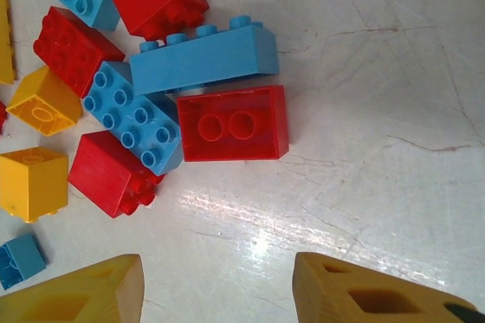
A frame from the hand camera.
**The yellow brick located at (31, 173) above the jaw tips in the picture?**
Yes.

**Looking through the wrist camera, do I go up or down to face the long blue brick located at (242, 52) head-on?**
Up.

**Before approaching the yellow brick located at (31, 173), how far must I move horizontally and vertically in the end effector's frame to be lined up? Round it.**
Move 12 centimetres left and 4 centimetres down.

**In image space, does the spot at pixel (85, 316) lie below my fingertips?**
Yes.

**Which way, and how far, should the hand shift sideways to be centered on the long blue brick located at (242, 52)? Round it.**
Right 1 centimetre.

